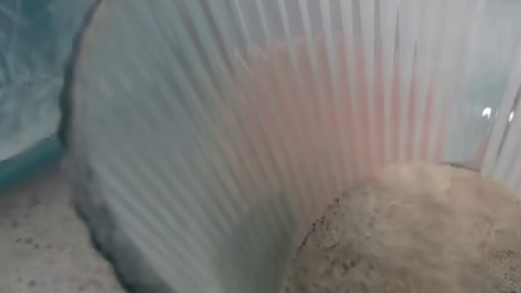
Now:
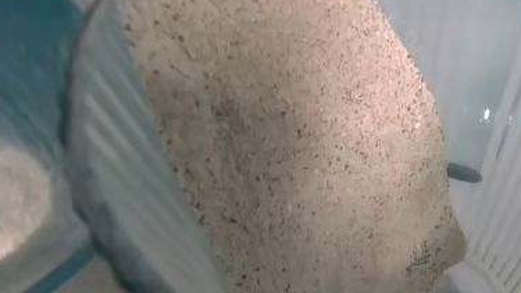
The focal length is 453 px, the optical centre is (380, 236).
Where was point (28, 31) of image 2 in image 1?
out of view
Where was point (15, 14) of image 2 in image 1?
out of view
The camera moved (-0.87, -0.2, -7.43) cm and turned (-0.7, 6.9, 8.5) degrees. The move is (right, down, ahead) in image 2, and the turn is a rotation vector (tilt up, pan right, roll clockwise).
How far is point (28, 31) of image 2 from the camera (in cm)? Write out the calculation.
In image 1: out of view, so can't triangulate
Estimated depth ≈ 20.5 cm
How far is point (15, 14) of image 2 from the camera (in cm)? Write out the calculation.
In image 1: out of view, so can't triangulate
Estimated depth ≈ 20.3 cm
